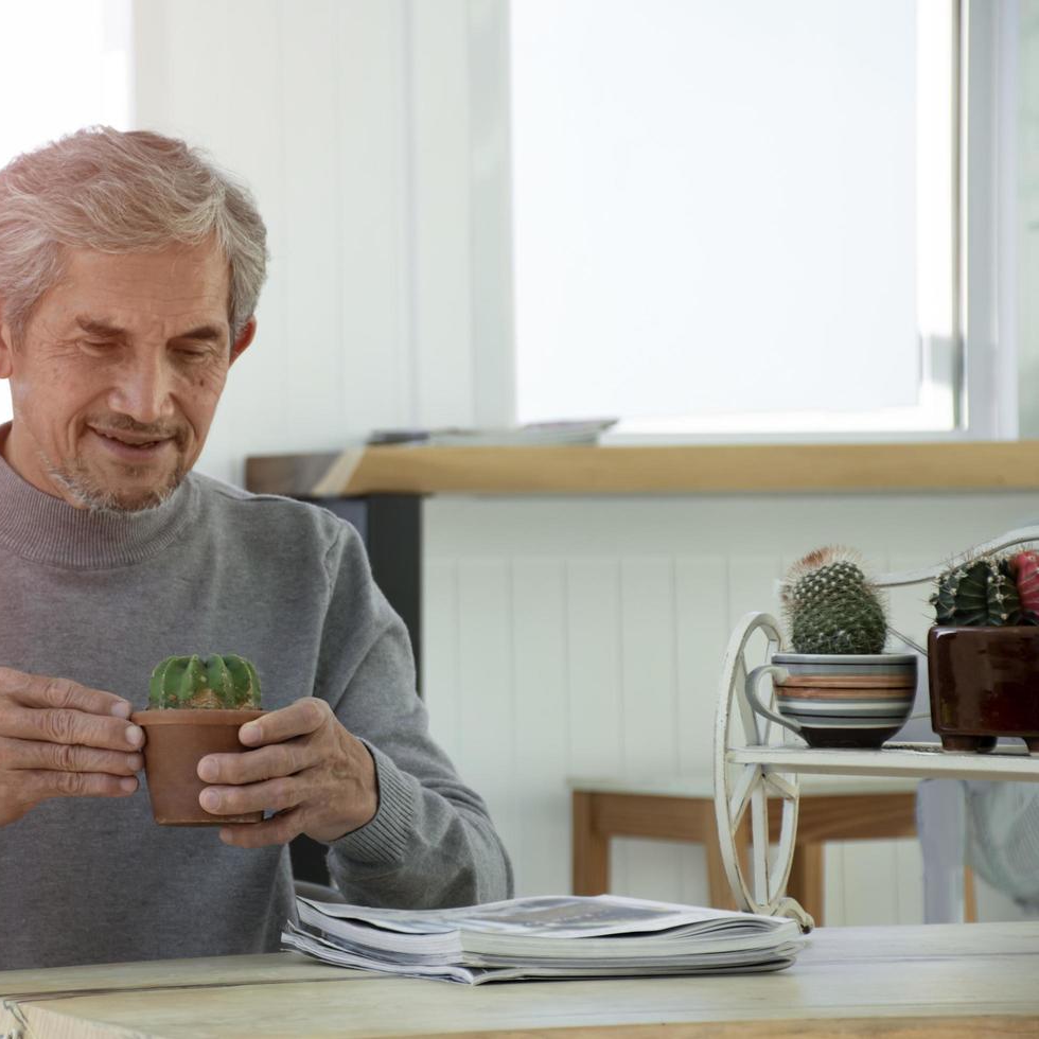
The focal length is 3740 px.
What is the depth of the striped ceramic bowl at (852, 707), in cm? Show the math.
Edges: (775, 704), (914, 705)
Real size ≈ 8.0 cm
Size in the image = √((914 − 775)² + (705 − 704)²) = 139 px
Depth = focal length × real size / size in the image = 3740 × 8.0 / 139 = 215.3 cm
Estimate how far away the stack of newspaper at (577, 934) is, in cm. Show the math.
Edges: (281, 940), (805, 940)
Real size ≈ 28.2 cm
Size in the image = 805 − 281 = 524 px
Depth = focal length × real size / size in the image = 3740 × 28.2 / 524 = 201.3 cm
